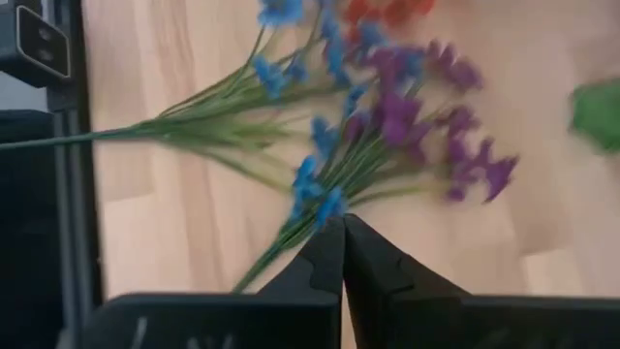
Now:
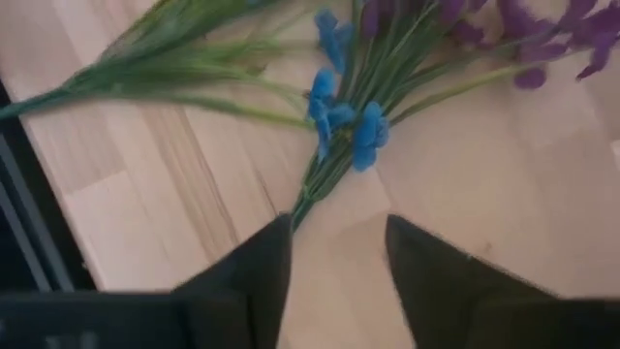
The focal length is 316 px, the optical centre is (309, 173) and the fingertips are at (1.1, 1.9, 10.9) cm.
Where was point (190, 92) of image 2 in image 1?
[214, 150]
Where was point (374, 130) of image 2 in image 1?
[332, 207]
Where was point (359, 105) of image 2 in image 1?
[329, 186]
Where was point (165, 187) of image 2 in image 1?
[177, 214]
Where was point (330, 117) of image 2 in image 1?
[304, 191]
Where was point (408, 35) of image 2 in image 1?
[374, 145]
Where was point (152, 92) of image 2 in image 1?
[188, 144]
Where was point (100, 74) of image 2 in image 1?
[157, 125]
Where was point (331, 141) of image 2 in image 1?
[304, 207]
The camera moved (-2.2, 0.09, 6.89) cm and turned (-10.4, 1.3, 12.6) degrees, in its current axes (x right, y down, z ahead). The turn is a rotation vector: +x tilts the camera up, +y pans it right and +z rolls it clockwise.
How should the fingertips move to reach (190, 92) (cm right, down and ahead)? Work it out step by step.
Same point in image 1: (214, 150)
Lens distortion: small
Corrected for the turn = (214, 150) rotated by (10.4, -1.3, -12.6) degrees = (195, 114)
Parallax in y = 114 - 92 = 22 px
Pixels from centre = 114 - 173 = -59 px
Depth = (focal length * move down - pixels from centre * move ahead) / parallax = (316 * 0.09 - (-59) * 6.89) / 22 = (28.44 - (-406.51)) / 22 = 434.95 / 22 = 19.8 cm
Right of the camera = (x - centre x) * depth / focal length = (190 - 309) * 19.8 / 316 = -7.5 cm
Down from the camera = (y - centre y) * depth / focal length = (92 - 173) * 19.8 / 316 = -5.1 cm
From the fingertips = (right, down, depth) - fingertips = (-7.5, -5.1, 19.8) - (1.1, 1.9, 10.9) = (-8.6, -7.0, 8.9) cm
Would the fingertips close on that exact spot? no
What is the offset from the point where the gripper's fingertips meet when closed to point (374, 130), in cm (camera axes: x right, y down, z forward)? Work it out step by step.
Same point in image 1: (332, 207)
Lens distortion: small
Corrected for the turn = (332, 207) rotated by (10.4, -1.3, -12.6) degrees = (325, 145)
Parallax in x = 325 - 374 = -49 px
Pixels from centre = 325 - 309 = 16 px
Depth = (focal length * move right - pixels from centre * move ahead) / parallax = (316 * (-2.2) - 16 * 6.89) / (-49) = (-695.2 - 110.24) / (-49) = -805.44 / (-49) = 16.4 cm
Right of the camera = (x - centre x) * depth / focal length = (374 - 309) * 16.4 / 316 = 3.4 cm
Down from the camera = (y - centre y) * depth / focal length = (130 - 173) * 16.4 / 316 = -2.2 cm
From the fingertips = (right, down, depth) - fingertips = (3.4, -2.2, 16.4) - (1.1, 1.9, 10.9) = (2.3, -4.1, 5.5) cm
Would the fingertips close on that exact spot? no
